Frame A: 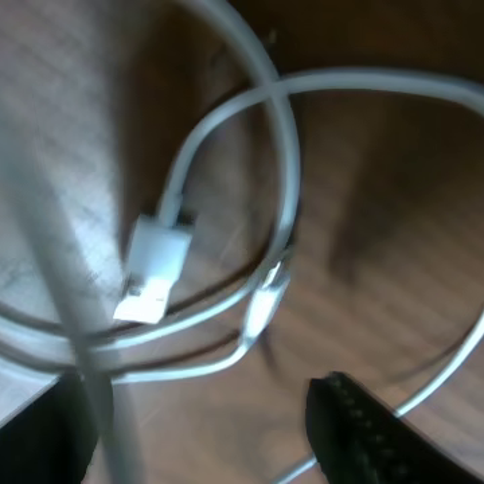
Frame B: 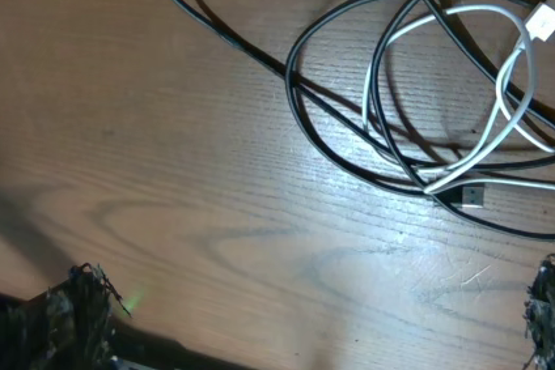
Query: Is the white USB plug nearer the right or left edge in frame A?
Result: left
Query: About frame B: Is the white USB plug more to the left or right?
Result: right
